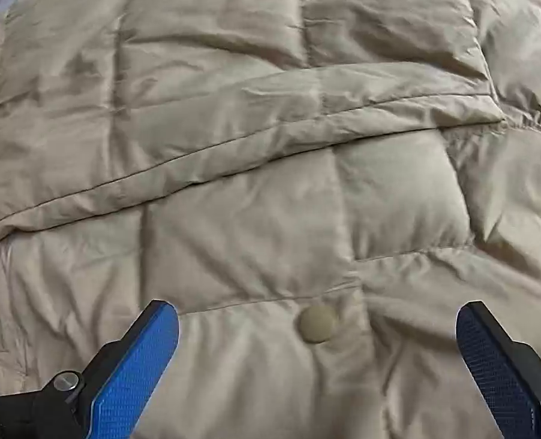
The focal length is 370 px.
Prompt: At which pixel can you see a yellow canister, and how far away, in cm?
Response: no yellow canister in view

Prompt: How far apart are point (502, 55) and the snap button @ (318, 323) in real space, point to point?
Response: roughly 17.7 centimeters

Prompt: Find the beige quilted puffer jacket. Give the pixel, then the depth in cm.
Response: (312, 127), 15.6 centimeters

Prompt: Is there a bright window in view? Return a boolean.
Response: false

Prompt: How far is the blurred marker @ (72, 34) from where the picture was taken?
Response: not visible

